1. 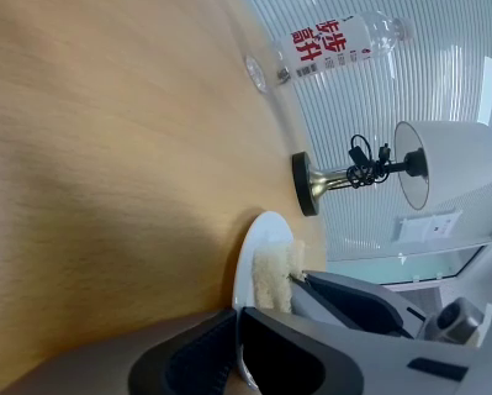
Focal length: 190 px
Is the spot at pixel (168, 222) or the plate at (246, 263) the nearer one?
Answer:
spot at pixel (168, 222)
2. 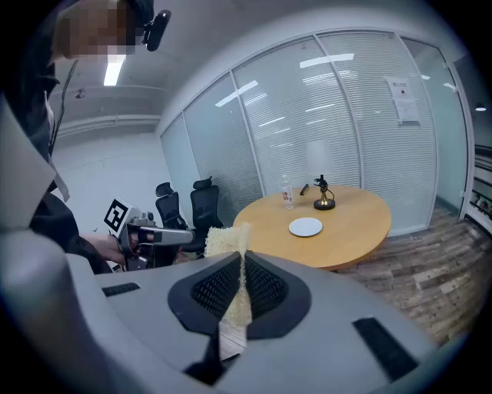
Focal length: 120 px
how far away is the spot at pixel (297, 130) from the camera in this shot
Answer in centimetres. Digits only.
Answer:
104.6
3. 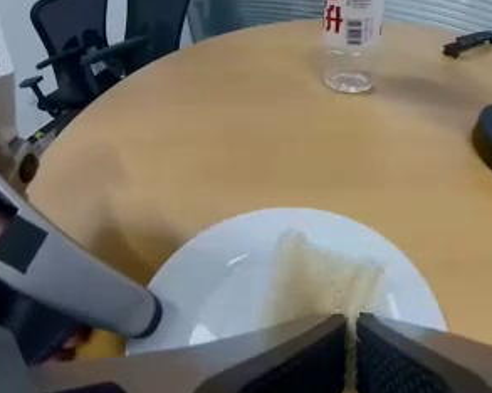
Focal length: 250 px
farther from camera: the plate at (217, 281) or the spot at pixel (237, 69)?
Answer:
spot at pixel (237, 69)
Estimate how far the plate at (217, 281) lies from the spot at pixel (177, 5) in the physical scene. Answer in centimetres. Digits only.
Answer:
125.8
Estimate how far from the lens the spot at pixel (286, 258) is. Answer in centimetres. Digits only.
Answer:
13.9
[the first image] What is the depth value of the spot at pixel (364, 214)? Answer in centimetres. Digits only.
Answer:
116.8
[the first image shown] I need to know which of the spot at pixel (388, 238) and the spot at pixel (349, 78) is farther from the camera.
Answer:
spot at pixel (388, 238)
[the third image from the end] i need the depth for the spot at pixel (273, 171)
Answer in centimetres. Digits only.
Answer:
23.5
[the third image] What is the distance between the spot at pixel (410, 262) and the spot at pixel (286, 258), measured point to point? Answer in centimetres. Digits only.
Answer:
6.8
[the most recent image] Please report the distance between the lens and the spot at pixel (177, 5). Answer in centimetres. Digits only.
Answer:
101.5
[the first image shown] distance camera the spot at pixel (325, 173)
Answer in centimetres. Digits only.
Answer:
35.0
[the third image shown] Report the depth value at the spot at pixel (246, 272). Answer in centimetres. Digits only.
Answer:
14.2
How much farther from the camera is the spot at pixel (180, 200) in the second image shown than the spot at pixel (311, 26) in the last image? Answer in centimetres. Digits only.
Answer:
200.1
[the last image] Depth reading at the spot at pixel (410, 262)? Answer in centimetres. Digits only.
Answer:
11.1
